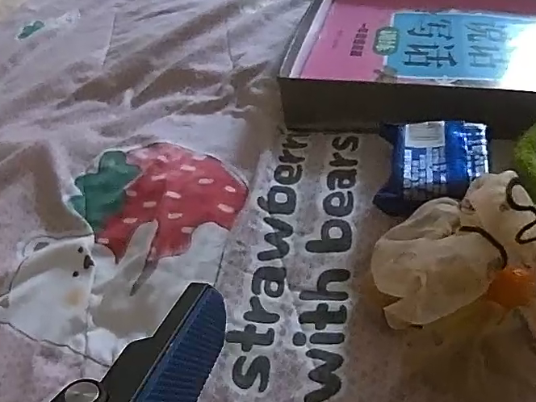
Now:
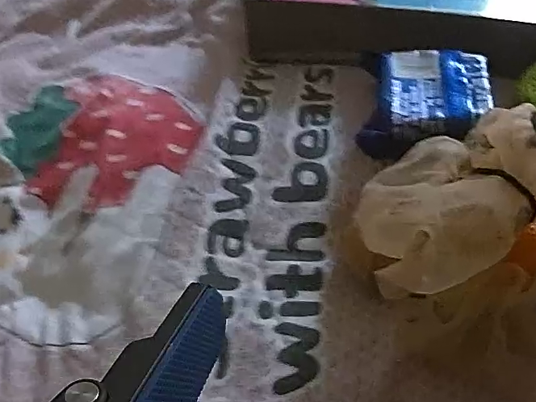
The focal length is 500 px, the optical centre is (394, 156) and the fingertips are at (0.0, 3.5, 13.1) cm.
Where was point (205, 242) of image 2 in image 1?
[250, 285]
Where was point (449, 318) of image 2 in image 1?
[439, 343]
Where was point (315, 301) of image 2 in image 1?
[339, 332]
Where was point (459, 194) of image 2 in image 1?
[447, 247]
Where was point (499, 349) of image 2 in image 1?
[479, 370]
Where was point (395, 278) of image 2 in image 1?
[398, 313]
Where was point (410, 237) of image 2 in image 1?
[408, 281]
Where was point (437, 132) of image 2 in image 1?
[440, 194]
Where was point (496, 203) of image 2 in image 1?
[473, 254]
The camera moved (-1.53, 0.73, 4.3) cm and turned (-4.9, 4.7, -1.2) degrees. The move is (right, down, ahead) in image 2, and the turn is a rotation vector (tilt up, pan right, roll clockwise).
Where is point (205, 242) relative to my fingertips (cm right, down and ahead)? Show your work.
Same point in image 1: (250, 285)
Lens distortion: too large to triangulate
Depth: about 18.1 cm
Right of the camera: about -7.3 cm
Down from the camera: about 3.3 cm
From the fingertips = (right, down, depth) - fingertips = (-7.3, 3.3, 18.1) - (0.0, 3.5, 13.1) = (-7.3, -0.2, 5.0) cm
If I closed now, would that point be between the fingertips? no
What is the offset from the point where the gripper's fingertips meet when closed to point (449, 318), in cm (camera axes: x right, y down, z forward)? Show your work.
Same point in image 1: (439, 343)
Lens distortion: small
Without the rotation = (439, 343) rotated by (4.9, -4.7, 1.2) degrees = (394, 296)
Disparity in x = 394 - 449 = -55 px
Pixels from centre = 394 - 394 = 0 px
Depth = (focal length * move right - pixels from centre * move ahead) / disparity = (500 * (-1.53) - 0 * 4.3) / (-55) = (-765 - 0) / (-55) = -765 / (-55) = 13.9 cm
Right of the camera: about 1.6 cm
Down from the camera: about 4.7 cm
From the fingertips = (right, down, depth) - fingertips = (1.6, 4.7, 13.9) - (0.0, 3.5, 13.1) = (1.6, 1.2, 0.8) cm
If I closed now, would that point be between the fingertips? maybe
